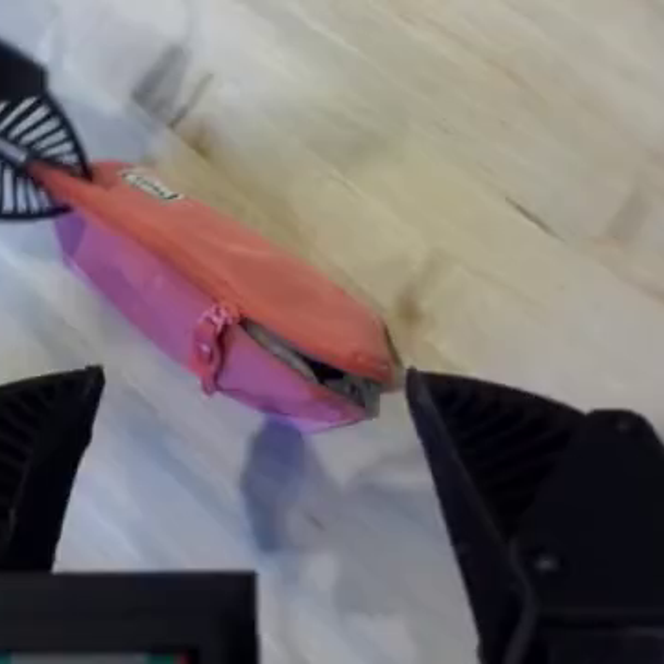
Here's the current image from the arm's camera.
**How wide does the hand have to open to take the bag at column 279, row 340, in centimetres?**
Approx. 8.1 centimetres

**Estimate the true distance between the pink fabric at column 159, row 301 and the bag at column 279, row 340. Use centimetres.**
Approx. 7.1 centimetres

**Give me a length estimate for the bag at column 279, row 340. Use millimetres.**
Approx. 197 millimetres

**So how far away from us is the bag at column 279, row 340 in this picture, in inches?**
Approx. 12.5 inches

